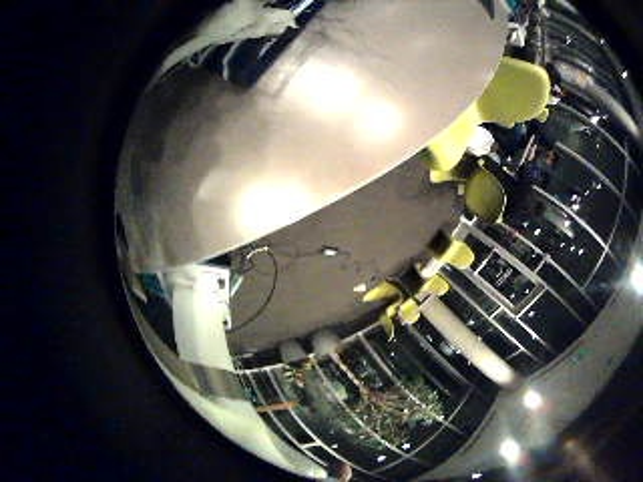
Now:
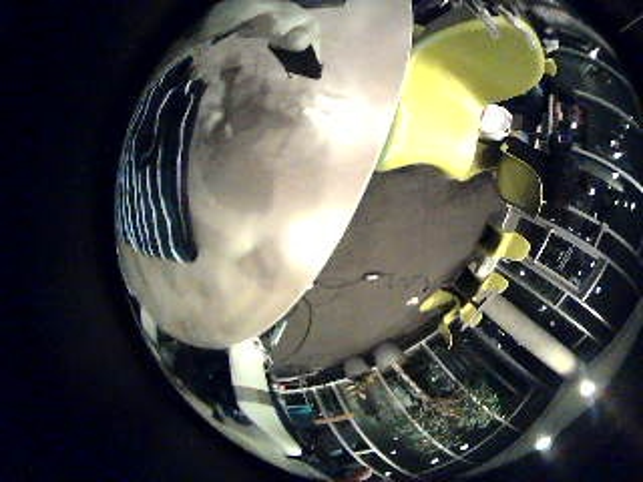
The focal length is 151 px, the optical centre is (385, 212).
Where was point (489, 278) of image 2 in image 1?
[432, 279]
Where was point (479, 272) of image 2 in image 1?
[423, 272]
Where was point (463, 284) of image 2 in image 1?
[407, 280]
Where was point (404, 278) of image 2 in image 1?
[358, 261]
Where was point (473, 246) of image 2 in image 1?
[423, 246]
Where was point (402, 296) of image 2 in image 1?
[353, 280]
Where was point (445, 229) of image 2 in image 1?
[405, 222]
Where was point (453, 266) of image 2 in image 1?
[401, 260]
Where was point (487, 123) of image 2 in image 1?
[472, 138]
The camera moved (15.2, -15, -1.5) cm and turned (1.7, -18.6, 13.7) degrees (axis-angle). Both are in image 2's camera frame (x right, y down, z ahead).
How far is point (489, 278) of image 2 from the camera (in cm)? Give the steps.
In image 1: (432, 279)
Lens distortion: too large to triangulate
Depth ≈ 233.4 cm
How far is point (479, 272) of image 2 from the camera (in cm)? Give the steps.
In image 1: (423, 272)
Lens distortion: too large to triangulate
Depth ≈ 300.9 cm
